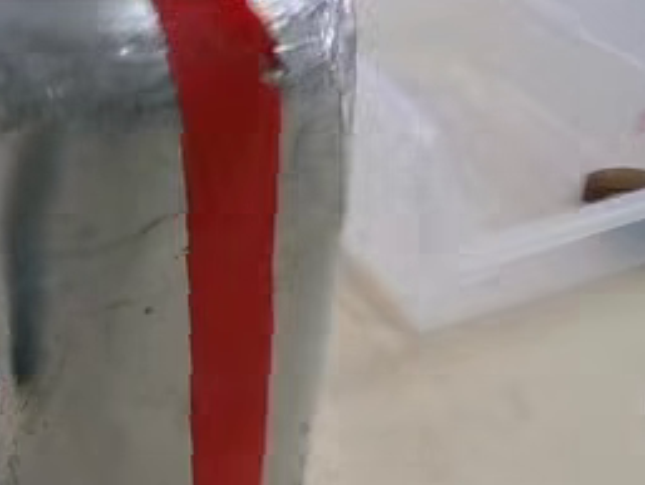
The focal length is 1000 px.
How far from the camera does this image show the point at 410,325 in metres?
0.201

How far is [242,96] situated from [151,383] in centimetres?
3.5

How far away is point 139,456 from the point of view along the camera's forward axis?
0.116 m

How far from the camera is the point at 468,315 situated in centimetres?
20.4

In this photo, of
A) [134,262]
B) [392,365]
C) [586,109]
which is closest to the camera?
[134,262]

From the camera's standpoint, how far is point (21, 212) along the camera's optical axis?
0.097m

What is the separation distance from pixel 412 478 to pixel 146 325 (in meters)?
0.080

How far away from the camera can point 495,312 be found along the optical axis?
20.6 cm

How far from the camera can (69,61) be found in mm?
89

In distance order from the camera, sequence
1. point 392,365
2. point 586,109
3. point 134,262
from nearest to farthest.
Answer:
1. point 134,262
2. point 392,365
3. point 586,109

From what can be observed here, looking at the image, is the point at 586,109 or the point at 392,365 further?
the point at 586,109

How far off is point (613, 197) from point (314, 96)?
0.494ft

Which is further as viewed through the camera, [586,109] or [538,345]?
[586,109]

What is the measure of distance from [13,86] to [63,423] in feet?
0.136

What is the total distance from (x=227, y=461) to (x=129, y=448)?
0.014 metres

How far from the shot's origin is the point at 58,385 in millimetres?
109

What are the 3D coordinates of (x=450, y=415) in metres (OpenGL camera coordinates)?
(0.024, -0.032, -0.183)

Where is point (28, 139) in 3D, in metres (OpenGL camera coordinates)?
(-0.027, 0.010, -0.092)

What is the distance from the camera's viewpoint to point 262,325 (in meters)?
0.112

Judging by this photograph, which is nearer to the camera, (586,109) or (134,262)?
(134,262)

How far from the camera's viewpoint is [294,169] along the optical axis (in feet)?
0.338

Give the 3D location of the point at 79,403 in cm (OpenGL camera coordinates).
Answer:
(-2.8, -1.8, -11.0)
